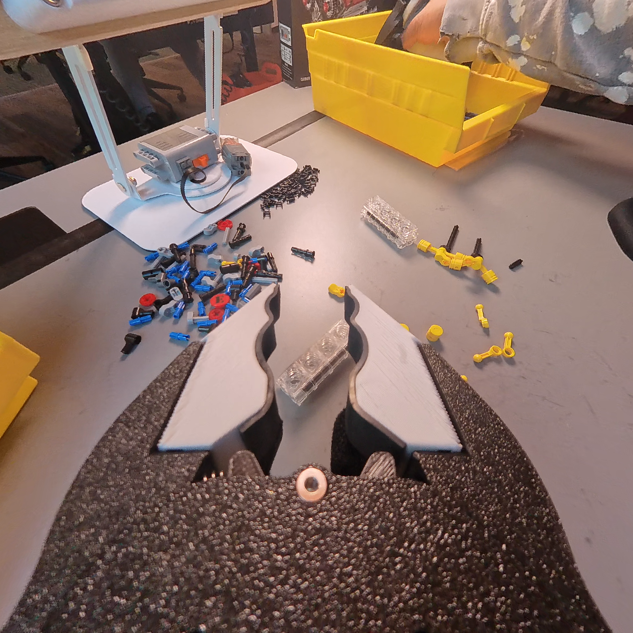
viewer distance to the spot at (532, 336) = 21 centimetres
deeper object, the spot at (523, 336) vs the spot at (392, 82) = the spot at (392, 82)
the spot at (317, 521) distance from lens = 5 centimetres
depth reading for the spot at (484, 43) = 33 centimetres
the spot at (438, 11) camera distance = 34 centimetres
